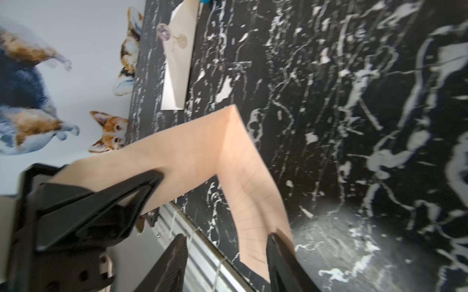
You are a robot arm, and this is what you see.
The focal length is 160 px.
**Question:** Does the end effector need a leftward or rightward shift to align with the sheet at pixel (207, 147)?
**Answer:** Left

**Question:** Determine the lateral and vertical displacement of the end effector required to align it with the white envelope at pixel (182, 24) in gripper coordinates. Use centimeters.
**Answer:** Left by 8.7 centimeters, up by 14.4 centimeters

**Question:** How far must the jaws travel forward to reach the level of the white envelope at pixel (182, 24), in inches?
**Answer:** 12.3 inches

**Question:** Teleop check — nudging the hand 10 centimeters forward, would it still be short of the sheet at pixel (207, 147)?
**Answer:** No

